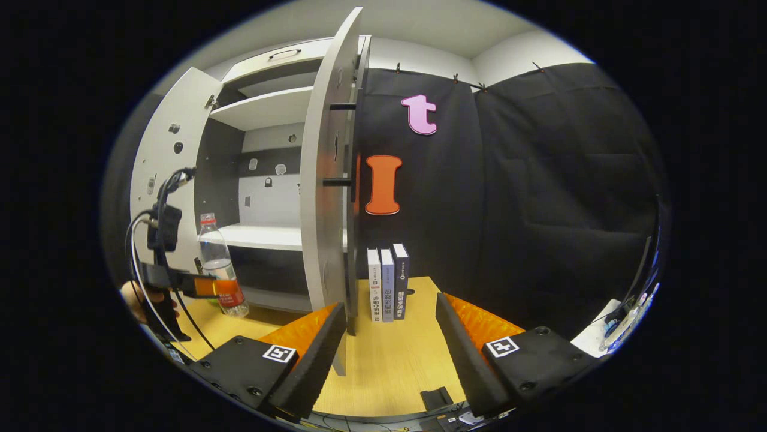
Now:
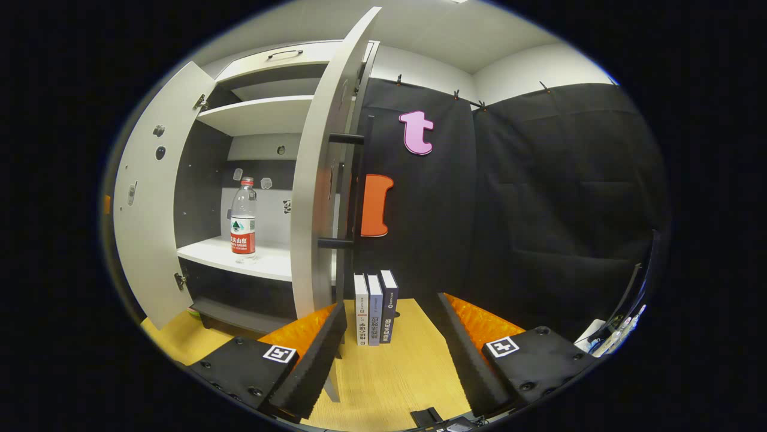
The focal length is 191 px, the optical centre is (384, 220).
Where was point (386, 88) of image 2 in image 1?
[386, 76]
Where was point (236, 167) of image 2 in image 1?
[251, 158]
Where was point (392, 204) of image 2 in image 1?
[402, 182]
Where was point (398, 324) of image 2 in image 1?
[411, 302]
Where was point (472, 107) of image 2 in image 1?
[473, 88]
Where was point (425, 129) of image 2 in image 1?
[428, 111]
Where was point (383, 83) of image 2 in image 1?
[382, 71]
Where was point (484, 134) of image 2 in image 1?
[487, 113]
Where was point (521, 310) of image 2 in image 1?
[535, 289]
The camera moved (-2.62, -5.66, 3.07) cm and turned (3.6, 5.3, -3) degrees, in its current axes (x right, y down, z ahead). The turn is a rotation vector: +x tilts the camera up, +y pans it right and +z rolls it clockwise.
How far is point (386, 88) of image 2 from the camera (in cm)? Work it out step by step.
Same point in image 1: (386, 76)
Lens distortion: too large to triangulate
Depth ≈ 82.6 cm
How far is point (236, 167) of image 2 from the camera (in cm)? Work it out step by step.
Same point in image 1: (251, 158)
Lens distortion: too large to triangulate
Depth ≈ 56.0 cm
